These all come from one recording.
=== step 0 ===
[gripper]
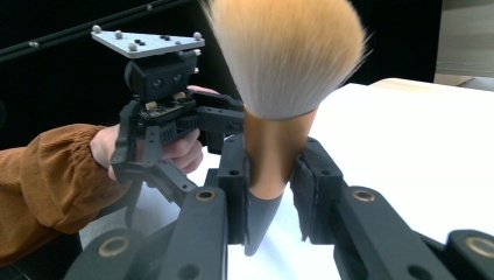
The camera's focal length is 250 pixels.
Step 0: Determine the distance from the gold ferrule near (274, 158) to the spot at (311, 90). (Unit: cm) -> 2.8
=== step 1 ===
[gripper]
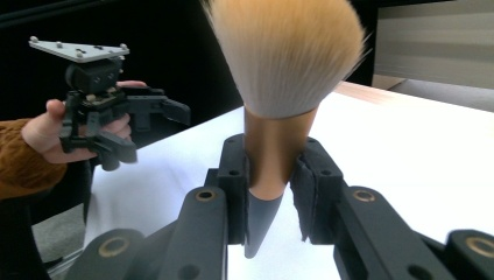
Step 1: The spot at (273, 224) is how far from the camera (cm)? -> 27.5
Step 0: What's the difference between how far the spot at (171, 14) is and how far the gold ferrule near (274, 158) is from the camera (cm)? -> 91.9
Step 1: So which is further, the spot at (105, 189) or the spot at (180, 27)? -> spot at (180, 27)
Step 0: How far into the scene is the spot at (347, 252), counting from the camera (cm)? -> 6.6
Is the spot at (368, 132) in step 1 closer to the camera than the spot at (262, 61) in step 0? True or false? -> False.
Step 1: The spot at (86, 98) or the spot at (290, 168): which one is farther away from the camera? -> spot at (86, 98)
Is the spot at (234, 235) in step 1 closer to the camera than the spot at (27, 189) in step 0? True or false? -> True.
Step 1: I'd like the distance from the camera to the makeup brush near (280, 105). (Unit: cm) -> 7.1
